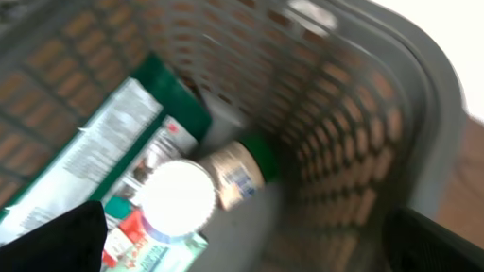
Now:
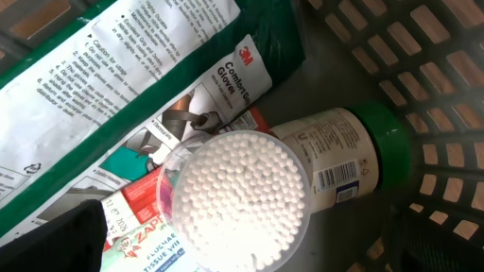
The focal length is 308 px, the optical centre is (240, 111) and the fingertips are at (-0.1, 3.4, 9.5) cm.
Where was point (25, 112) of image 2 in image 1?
[59, 181]
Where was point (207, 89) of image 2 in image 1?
[155, 152]
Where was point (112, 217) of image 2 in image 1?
[114, 242]
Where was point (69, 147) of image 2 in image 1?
[82, 198]
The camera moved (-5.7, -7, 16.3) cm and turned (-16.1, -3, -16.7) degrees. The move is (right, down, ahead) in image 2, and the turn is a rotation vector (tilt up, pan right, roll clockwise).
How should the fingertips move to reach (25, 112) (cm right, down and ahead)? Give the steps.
Match in image 1: (59, 181)
Lens distortion: small
With the camera's turn undone = (59, 181) rotated by (16.1, 3, 16.7) degrees = (80, 43)
Disparity in y = 43 - 112 = -69 px
Pixels from centre = 43 - 111 = -68 px
Depth = (focal length * move down - pixels from centre * move ahead) / disparity = (308 * (-7) - (-68) * 16.3) / (-69) = (-2156 - (-1108.4)) / (-69) = -1047.6 / (-69) = 15.2 cm
Right of the camera = (x - centre x) * depth / focal length = (25 - 240) * 15.2 / 308 = -10.6 cm
Down from the camera = (y - centre y) * depth / focal length = (112 - 111) * 15.2 / 308 = 0.0 cm
From the fingertips = (right, down, depth) - fingertips = (-10.6, 0.0, 15.2) - (-0.1, 3.4, 9.5) = (-10.5, -3.4, 5.7) cm
Would the fingertips close on that exact spot? no
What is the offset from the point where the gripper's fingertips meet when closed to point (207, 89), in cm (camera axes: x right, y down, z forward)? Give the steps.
Match in image 1: (155, 152)
Lens distortion: small
With the camera's turn undone = (155, 152) rotated by (16.1, 3, 16.7) degrees = (175, 42)
Disparity in y = 42 - 89 = -47 px
Pixels from centre = 42 - 111 = -69 px
Depth = (focal length * move down - pixels from centre * move ahead) / disparity = (308 * (-7) - (-69) * 16.3) / (-47) = (-2156 - (-1124.7)) / (-47) = -1031.3 / (-47) = 21.9 cm
Right of the camera = (x - centre x) * depth / focal length = (207 - 240) * 21.9 / 308 = -2.3 cm
Down from the camera = (y - centre y) * depth / focal length = (89 - 111) * 21.9 / 308 = -1.6 cm
From the fingertips = (right, down, depth) - fingertips = (-2.3, -1.6, 21.9) - (-0.1, 3.4, 9.5) = (-2.2, -5.0, 12.4) cm
Would the fingertips close on that exact spot? no
